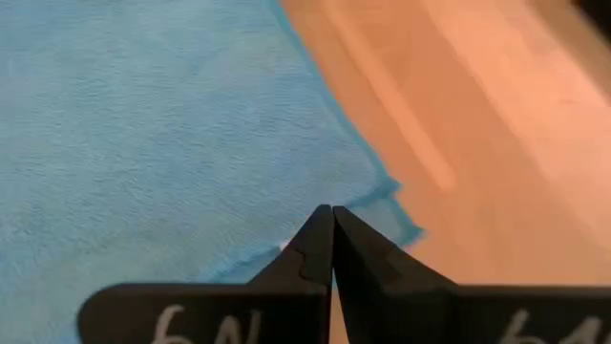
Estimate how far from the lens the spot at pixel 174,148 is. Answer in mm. It's about 147 mm away.
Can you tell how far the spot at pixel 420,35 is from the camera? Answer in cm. 18.1 cm.
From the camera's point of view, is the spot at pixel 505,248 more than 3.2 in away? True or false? True
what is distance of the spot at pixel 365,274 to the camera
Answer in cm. Somewhere near 6.6 cm.
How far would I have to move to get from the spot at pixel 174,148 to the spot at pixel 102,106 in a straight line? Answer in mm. The distance is about 42 mm.
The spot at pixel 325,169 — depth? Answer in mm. Roughly 152 mm.
